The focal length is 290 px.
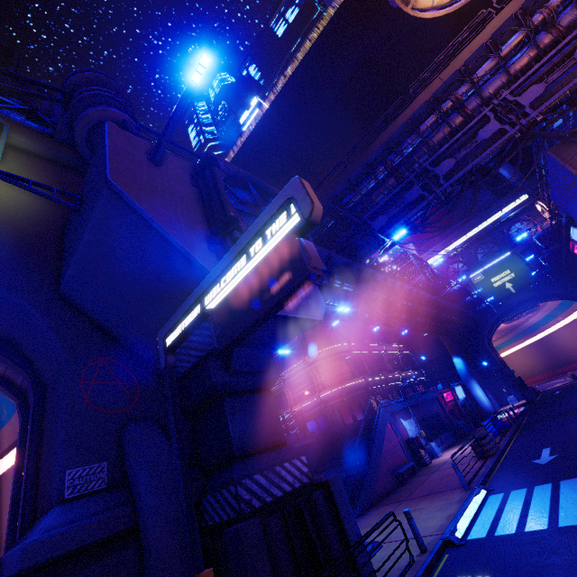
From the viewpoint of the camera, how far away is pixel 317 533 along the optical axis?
25.2 feet

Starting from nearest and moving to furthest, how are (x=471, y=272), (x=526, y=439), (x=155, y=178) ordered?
(x=155, y=178), (x=526, y=439), (x=471, y=272)

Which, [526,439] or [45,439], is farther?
[526,439]

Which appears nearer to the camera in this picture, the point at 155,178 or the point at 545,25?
the point at 155,178

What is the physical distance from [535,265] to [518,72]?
35404 millimetres

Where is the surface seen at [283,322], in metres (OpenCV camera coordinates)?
(-0.16, 1.08, 9.26)

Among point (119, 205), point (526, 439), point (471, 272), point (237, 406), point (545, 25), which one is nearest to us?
point (119, 205)

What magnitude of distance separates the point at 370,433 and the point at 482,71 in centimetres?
2471

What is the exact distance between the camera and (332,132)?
240ft

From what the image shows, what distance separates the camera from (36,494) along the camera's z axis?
844 centimetres

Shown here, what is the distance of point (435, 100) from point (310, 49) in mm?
65517

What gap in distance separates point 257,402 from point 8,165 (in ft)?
43.0

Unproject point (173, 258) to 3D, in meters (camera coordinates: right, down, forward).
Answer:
(-3.10, -0.82, 7.79)

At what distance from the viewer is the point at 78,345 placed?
9148mm

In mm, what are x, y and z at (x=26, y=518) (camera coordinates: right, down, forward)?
(-7348, 6462, 8094)

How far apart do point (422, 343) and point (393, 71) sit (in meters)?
61.1

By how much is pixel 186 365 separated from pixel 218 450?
9.33ft

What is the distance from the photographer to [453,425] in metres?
28.3

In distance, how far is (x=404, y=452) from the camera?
21484 mm

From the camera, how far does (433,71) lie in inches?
2709

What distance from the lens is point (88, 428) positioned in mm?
8102

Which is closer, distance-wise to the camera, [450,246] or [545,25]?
[545,25]

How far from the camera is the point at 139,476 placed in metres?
7.40
